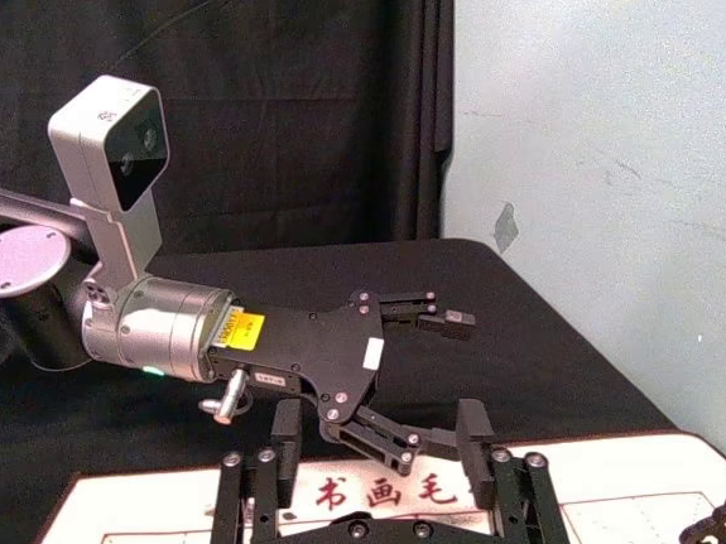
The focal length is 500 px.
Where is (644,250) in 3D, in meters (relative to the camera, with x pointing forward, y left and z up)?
(0.450, -0.257, 0.020)

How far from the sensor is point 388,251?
0.667 metres

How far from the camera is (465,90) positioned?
779 millimetres

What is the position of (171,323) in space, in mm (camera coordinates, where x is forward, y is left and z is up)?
(271, 105, -28)

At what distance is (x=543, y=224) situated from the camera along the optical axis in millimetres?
611

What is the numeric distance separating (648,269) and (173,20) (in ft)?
2.314

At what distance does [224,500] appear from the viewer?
12.5 cm

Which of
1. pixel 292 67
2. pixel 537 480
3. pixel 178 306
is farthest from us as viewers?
pixel 292 67

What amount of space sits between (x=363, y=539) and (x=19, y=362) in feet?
1.579

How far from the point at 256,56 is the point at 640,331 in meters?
0.665

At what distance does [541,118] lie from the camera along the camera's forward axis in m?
0.591

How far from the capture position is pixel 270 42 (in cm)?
77.5

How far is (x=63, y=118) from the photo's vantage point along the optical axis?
0.184 meters

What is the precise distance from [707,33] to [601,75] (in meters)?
0.118

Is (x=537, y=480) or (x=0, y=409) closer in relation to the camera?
(x=537, y=480)

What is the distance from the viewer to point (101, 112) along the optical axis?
18.8 cm

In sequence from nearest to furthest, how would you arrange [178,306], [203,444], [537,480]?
[537,480], [178,306], [203,444]

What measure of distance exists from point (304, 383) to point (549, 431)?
0.236m

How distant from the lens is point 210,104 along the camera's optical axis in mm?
784

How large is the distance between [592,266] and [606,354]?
0.300 feet

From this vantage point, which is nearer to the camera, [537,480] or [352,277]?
[537,480]

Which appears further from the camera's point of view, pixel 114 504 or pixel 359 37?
pixel 359 37

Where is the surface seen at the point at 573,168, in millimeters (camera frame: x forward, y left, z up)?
(542, -232, 114)
